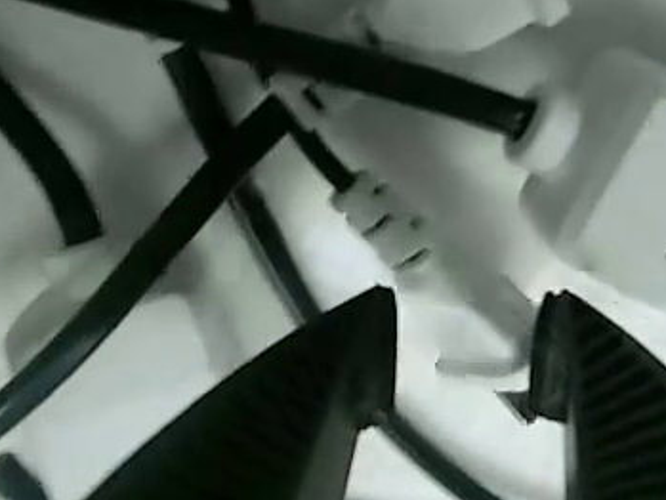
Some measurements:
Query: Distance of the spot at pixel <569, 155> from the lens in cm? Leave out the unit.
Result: 12.2
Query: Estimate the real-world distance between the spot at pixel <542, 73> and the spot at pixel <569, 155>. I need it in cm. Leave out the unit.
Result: 1.5
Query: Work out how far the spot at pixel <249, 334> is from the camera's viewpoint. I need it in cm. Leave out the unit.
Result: 14.5
